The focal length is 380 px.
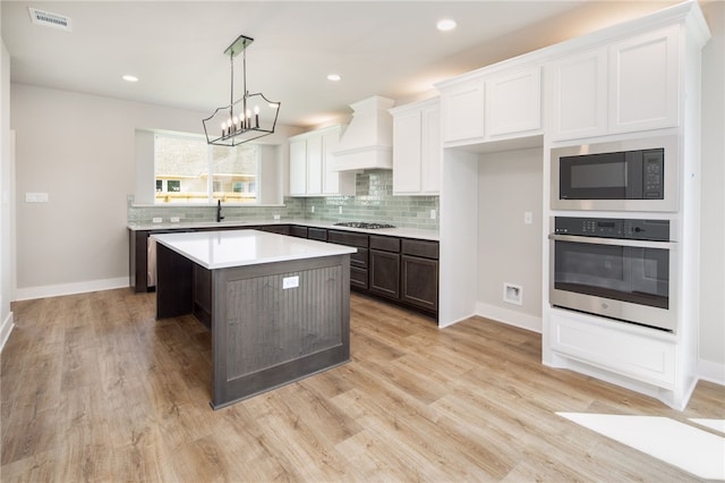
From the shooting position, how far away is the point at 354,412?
227 cm

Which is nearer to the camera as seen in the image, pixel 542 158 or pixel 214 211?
pixel 542 158

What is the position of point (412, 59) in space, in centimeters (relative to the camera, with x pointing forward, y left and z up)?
(373, -50, 179)

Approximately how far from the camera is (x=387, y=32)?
3152 mm

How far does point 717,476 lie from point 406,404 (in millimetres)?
1507

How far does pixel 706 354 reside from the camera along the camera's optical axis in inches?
107

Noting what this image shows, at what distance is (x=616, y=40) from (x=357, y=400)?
9.43 feet

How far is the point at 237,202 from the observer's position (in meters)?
6.63

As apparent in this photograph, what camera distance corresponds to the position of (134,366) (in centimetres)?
286

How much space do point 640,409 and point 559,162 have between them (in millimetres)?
1693

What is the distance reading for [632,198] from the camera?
2.41 m

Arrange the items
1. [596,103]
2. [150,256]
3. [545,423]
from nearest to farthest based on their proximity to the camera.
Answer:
[545,423]
[596,103]
[150,256]

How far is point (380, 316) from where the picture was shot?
415 cm

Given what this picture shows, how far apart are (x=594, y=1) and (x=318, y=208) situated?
5073mm

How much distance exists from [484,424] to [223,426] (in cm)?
147

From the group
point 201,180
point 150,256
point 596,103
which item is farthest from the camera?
point 201,180

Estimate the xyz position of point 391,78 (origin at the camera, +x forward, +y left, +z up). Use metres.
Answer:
(4.29, -0.33, 1.85)

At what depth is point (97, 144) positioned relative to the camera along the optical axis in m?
5.11

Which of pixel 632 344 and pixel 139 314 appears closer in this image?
pixel 632 344

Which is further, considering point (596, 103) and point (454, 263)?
point (454, 263)

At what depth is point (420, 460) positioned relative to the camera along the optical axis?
185 cm

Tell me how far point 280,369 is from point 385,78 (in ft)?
10.9

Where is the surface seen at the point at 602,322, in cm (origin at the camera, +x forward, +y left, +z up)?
(261, -165, -56)
